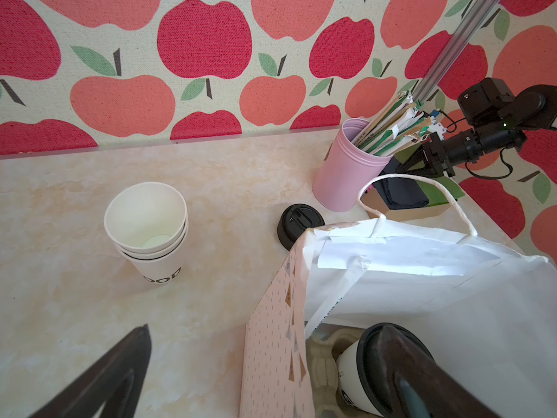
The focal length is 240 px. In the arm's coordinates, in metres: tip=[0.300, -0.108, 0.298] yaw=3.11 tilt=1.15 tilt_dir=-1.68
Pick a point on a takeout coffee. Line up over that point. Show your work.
Takeout coffee: at (357, 364)
Spot straight below the gripper: (224, 387)
Offset right in the image ~ 0.137 m
Offset up in the image ~ 0.012 m
Image right, in the arm's axes = (cos(yaw), sin(yaw)) = (cos(3.11), sin(3.11)) = (-1.000, 0.032)
Image up, in the arm's axes = (-sin(yaw), cos(yaw)) = (-0.032, -1.000)
Move = offset right * image right + offset up * image up = 0.137 * (-1.000, 0.032) + 0.012 * (-0.032, -1.000) = (-0.137, -0.008) m
Goal = tip + move = (0.300, -0.108) + (-0.137, -0.008) = (0.163, -0.116) m
Distance to move = sqrt((-0.137)**2 + (-0.008)**2) = 0.137 m
Already lined up (within 0.02 m)? 0.137 >= 0.02, so no
